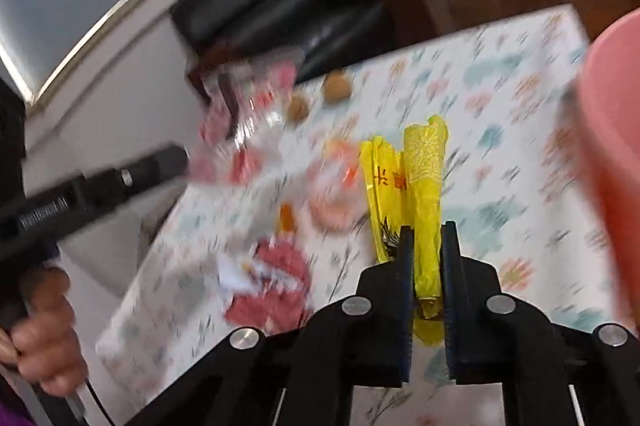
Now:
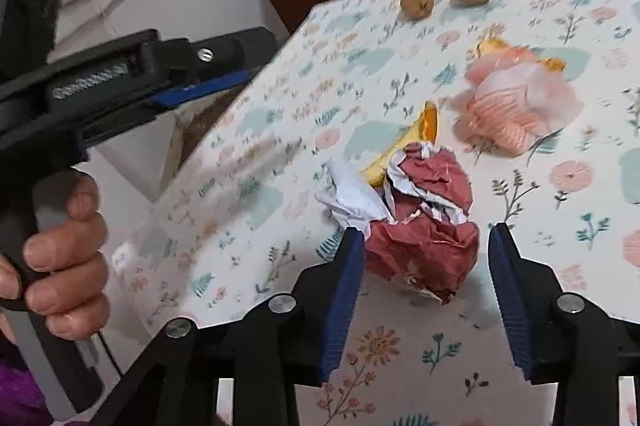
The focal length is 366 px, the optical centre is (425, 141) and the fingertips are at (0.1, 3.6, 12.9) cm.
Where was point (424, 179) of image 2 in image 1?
[272, 263]
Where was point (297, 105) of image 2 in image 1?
[215, 211]
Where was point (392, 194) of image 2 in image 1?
[255, 273]
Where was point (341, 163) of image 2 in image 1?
[225, 258]
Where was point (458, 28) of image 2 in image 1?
[325, 126]
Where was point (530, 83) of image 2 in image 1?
[335, 179]
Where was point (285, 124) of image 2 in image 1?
[207, 227]
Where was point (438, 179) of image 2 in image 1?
[281, 261]
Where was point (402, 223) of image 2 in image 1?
[257, 292]
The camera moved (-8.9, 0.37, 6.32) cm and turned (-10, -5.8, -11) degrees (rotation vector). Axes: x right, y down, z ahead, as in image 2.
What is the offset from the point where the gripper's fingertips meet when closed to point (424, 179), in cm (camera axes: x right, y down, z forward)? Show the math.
In image 1: (272, 263)
Lens distortion: too large to triangulate
Depth ≈ 17.0 cm
Right of the camera = (x − centre x) × depth ÷ focal length = (424 − 425) × 17.0 ÷ 366 = 0.0 cm
Down from the camera = (y − centre y) × depth ÷ focal length = (179 − 141) × 17.0 ÷ 366 = 1.8 cm
From the fingertips = (right, down, depth) − fingertips = (0.0, 1.8, 17.0) − (0.1, 3.6, 12.9) = (-0.1, -1.8, 4.1) cm
Is that point where the fingertips would close? no
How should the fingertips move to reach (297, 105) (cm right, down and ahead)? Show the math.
In image 1: (215, 211)
Lens distortion: too large to triangulate
Depth ≈ 33.2 cm
Right of the camera ≈ -12.2 cm
Down from the camera ≈ -3.4 cm
From the fingertips = (right, down, depth) − fingertips = (-12.2, -3.4, 33.2) − (0.1, 3.6, 12.9) = (-12.3, -7.0, 20.3) cm
Is that point where the fingertips would close? no
